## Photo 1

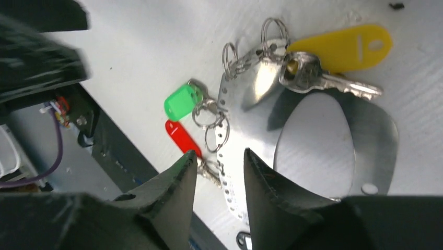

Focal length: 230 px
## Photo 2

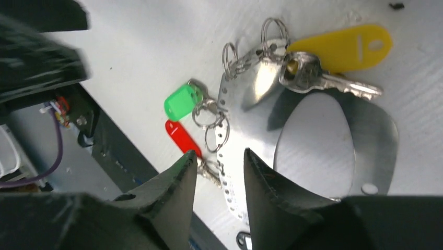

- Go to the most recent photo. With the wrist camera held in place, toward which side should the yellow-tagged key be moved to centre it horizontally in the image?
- Left
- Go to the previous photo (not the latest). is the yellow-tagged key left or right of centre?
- Right
